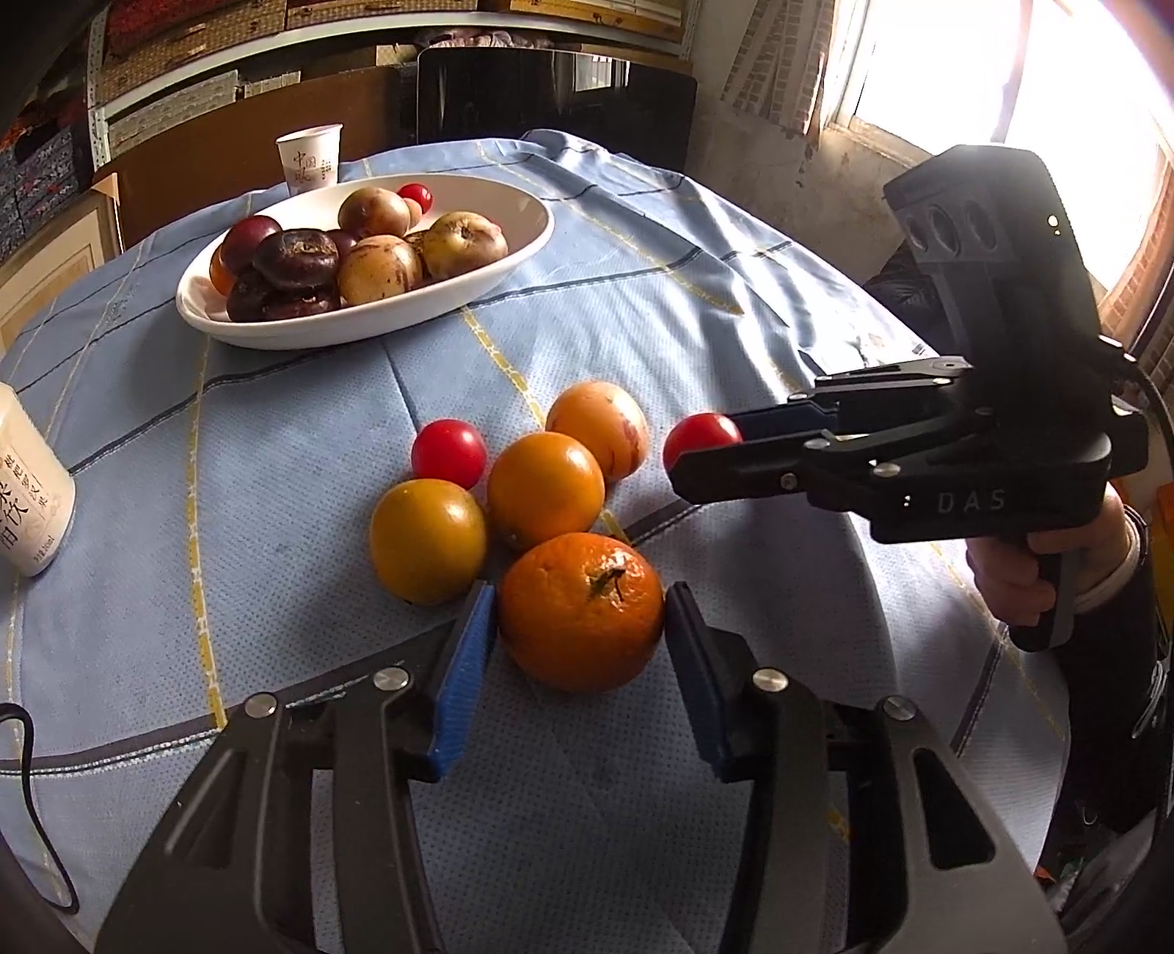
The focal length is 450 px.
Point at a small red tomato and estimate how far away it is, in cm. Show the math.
Position in the image: (698, 432)
Opposite edges: (663, 449), (733, 422)
Apparent span = sqrt((733 - 663)^2 + (449 - 422)^2) = 75 px
Real span ≈ 2.7 cm
Depth = focal length * real span / apparent span = 450 * 2.7 / 75 = 16.2 cm
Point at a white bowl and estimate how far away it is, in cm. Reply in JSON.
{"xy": [523, 216], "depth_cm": 27.8}
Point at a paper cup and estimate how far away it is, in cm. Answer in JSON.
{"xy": [307, 150], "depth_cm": 28.9}
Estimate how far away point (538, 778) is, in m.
0.11
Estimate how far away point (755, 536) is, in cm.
16.9
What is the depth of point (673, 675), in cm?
12.9
